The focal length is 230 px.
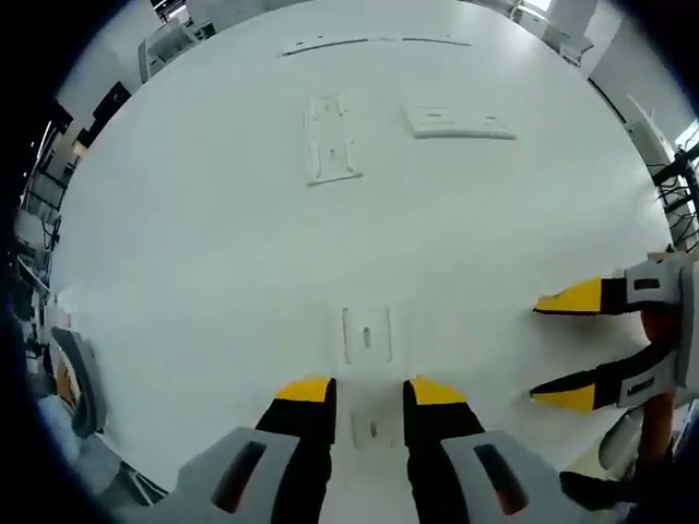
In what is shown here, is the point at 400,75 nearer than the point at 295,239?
No

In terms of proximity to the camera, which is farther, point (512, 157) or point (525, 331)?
point (512, 157)

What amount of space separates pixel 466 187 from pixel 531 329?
0.365 feet

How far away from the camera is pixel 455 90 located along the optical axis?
6.71 inches

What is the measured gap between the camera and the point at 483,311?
0.428 ft

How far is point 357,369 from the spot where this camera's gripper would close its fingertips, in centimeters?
0.9

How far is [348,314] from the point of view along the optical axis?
0.134m

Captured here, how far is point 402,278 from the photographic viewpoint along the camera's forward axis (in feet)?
0.449

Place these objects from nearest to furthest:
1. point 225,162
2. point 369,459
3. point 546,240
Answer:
point 369,459
point 546,240
point 225,162

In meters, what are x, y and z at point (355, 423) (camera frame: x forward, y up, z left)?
(0.121, -0.095, 0.006)

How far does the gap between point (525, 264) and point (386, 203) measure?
10.8 centimetres

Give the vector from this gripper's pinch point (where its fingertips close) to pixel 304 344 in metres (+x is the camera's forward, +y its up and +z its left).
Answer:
(0.008, 0.005, 0.034)

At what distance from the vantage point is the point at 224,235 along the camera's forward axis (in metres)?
0.149

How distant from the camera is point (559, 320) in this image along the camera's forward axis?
12.5cm

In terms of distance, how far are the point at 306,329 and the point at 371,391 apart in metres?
0.055

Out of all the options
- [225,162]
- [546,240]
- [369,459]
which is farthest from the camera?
[225,162]

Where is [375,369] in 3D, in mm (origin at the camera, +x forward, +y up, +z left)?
(127, -59, -6)

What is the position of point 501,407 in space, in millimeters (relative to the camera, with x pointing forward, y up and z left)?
(117, -95, -94)

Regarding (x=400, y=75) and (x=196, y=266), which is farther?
(x=400, y=75)

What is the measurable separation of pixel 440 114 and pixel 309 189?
13.4 centimetres

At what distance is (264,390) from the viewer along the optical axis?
127 millimetres

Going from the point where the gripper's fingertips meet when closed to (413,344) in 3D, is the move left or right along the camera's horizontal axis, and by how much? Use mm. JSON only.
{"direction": "right", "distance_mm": 31}

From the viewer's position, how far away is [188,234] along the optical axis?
0.152 metres

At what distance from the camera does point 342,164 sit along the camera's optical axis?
6.08 inches

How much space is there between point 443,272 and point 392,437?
0.363 feet

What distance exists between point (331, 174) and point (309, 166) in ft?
0.064

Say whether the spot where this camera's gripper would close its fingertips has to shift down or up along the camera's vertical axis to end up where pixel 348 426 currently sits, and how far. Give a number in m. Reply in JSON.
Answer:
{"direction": "down", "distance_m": 0.048}
